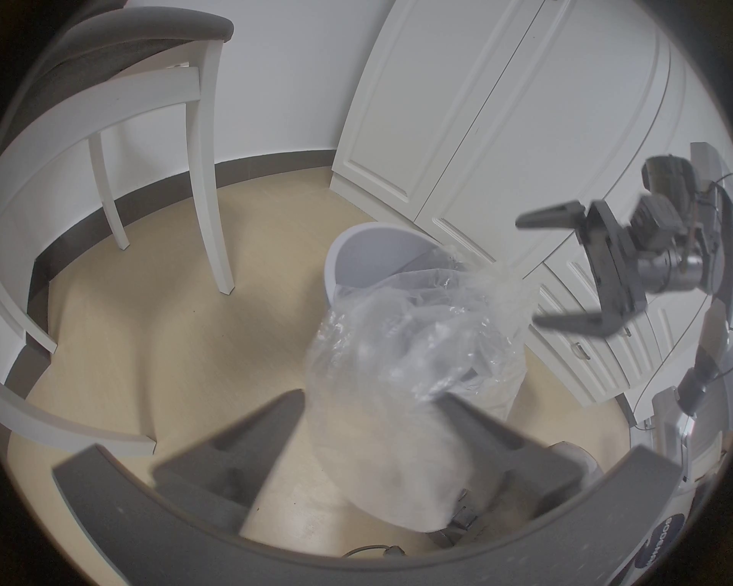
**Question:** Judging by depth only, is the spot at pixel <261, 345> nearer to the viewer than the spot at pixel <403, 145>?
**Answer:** Yes.

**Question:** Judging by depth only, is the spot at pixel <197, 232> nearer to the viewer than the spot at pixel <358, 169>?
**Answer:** Yes.

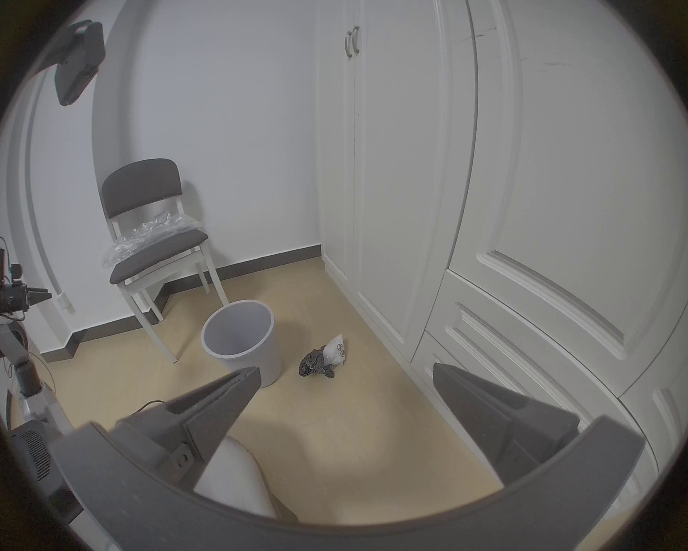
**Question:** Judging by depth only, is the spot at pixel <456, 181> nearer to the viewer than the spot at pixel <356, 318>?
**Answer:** Yes.

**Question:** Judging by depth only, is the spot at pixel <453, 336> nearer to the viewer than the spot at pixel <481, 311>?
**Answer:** No.

